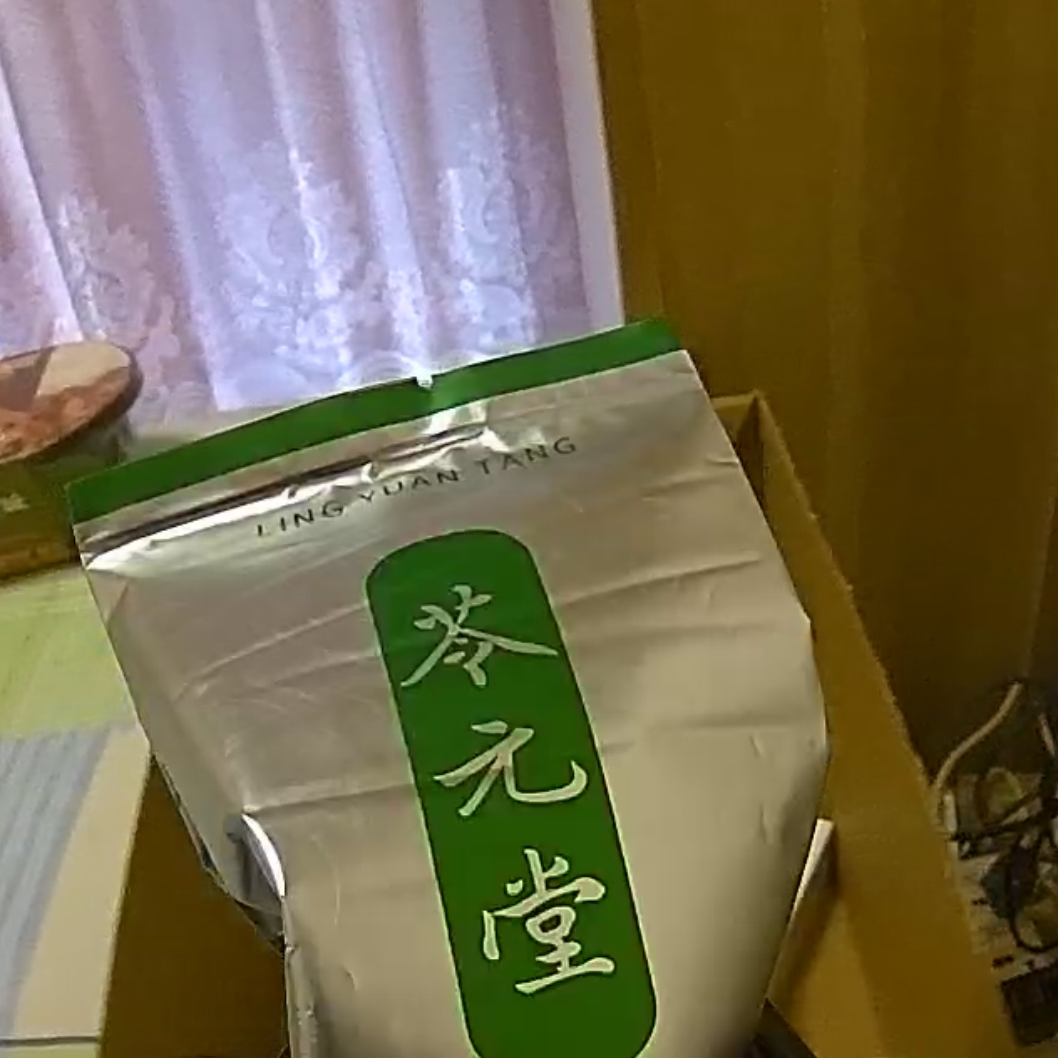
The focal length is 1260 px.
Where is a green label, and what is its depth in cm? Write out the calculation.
Location: (544, 936)
Endpoints: (425, 829), (605, 788)
Size in pixels = √((605 - 425)² + (829 - 788)²) = 185 px
Real size ≈ 1.7 cm
Distance from the camera = focal length × real size / size in pixels = 1260 × 1.7 / 185 = 11.6 cm
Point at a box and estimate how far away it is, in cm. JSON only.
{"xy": [191, 990], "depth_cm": 35.0}
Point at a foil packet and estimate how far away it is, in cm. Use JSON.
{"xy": [469, 672], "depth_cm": 11.6}
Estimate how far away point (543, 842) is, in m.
0.11
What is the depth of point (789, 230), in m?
0.70
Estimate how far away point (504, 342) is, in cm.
164.0
